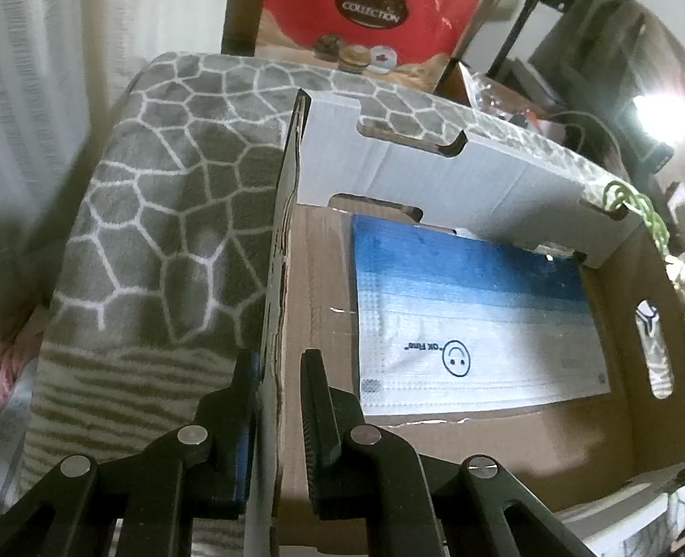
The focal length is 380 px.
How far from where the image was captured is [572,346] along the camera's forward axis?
0.205 meters

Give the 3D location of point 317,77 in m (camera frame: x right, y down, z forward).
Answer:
(-0.014, -0.152, 0.263)

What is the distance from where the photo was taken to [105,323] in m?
0.135

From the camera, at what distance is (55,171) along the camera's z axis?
280mm

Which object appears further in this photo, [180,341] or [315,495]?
[180,341]

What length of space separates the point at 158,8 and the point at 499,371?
1.106 ft

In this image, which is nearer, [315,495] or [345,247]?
[315,495]

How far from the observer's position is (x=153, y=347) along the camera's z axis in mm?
138

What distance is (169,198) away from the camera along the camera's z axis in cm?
17.3

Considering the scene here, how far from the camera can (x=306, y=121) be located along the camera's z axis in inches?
6.07

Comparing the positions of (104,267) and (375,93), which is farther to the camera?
(375,93)

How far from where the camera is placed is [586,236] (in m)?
0.226

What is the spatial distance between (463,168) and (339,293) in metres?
0.089

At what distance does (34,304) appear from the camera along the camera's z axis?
0.358 metres

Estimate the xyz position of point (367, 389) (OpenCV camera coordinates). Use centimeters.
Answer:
(1.1, 4.5, 15.2)

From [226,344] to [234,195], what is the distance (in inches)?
3.13

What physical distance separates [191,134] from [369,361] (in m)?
0.159

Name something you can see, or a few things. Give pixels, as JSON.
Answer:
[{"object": "open cardboard box", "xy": [281, 263]}]
